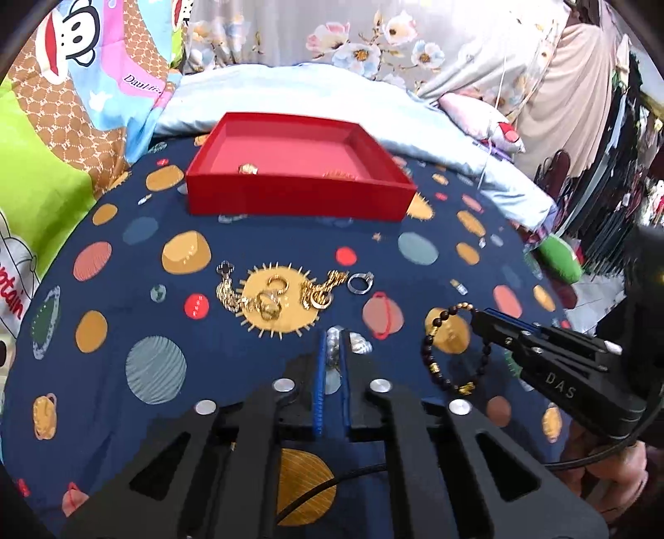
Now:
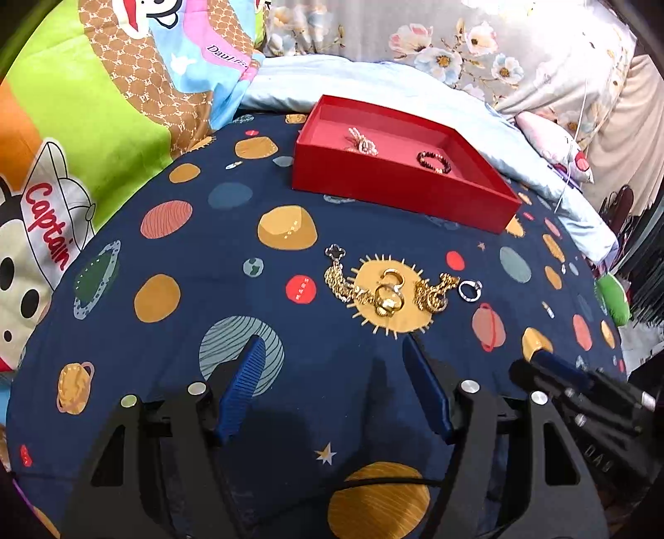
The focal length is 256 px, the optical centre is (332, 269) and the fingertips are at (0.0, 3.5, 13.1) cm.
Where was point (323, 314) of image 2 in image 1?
[215, 326]
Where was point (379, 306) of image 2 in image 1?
[263, 311]
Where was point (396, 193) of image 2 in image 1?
[283, 203]
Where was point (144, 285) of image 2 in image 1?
[80, 322]
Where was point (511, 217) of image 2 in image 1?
[410, 202]
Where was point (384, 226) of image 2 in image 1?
[273, 235]
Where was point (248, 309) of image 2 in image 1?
[157, 330]
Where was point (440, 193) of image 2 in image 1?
[330, 195]
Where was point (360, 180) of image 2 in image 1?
[249, 197]
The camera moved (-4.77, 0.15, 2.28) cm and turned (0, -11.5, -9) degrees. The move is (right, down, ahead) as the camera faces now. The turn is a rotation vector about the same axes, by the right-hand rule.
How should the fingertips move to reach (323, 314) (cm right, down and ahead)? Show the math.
Match in image 1: (215, 326)
Lens distortion: too large to triangulate
Estimated depth ≈ 15.4 cm
Right of the camera = (x − centre x) × depth / focal length = (323 − 332) × 15.4 / 256 = -0.5 cm
Down from the camera = (y − centre y) × depth / focal length = (314 − 269) × 15.4 / 256 = 2.7 cm
Offset = (right, down, depth) − fingertips = (-0.5, 2.7, 15.4) − (0.0, 3.5, 13.1) = (-0.5, -0.8, 2.3) cm
Between the fingers? no
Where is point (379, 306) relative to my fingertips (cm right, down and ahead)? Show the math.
Match in image 1: (263, 311)
Lens distortion: small
Without the rotation = (263, 311) rotated by (0, 11.5, 9) degrees = (310, 303)
Shift in x = 310 − 379 = -69 px
Pixels from centre = 310 − 332 = -22 px
Depth = (focal length × move right − pixels from centre × move ahead) / shift = (256 × (-4.77) − (-22) × 2.28) / (-69) = (-1221.12 − (-50.16)) / (-69) = -1170.96 / (-69) = 17.0 cm
Right of the camera = (x − centre x) × depth / focal length = (379 − 332) × 17.0 / 256 = 3.1 cm
Down from the camera = (y − centre y) × depth / focal length = (306 − 269) × 17.0 / 256 = 2.5 cm
Offset = (right, down, depth) − fingertips = (3.1, 2.5, 17.0) − (0.0, 3.5, 13.1) = (3.1, -1.0, 3.9) cm
Between the fingers? no
